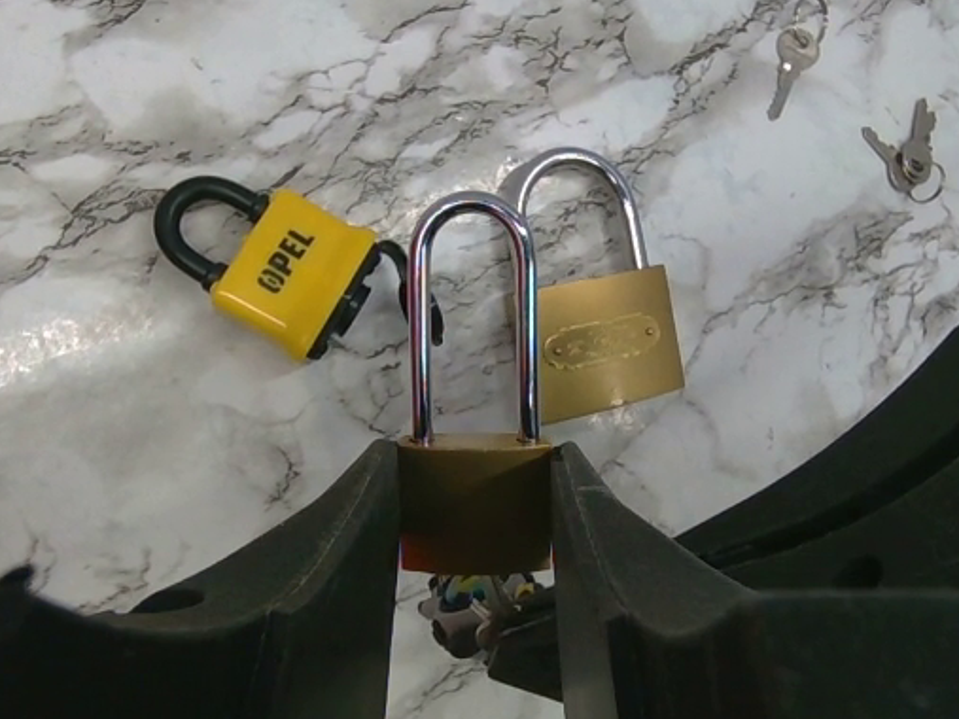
To tow the yellow OPEL padlock located at 299,271 closer to the centre of the photo, which side of it should the rope be tied to, left or right? right
Taking horizontal pixel position as a number rising toward the right, does the yellow OPEL padlock located at 299,271 score lower than the brass padlock located at 475,489? yes
Once the picture is given a quarter turn to the left, is the key located at 795,42 positioned higher or lower than the brass padlock located at 475,489? higher
Zoomed in at the top of this image and scrolling down, which of the key located at 795,42 or the yellow OPEL padlock located at 299,271 comes into view first? the key
Looking from the bottom of the picture upward, is the yellow OPEL padlock located at 299,271 seen later than the key located at 795,42? no
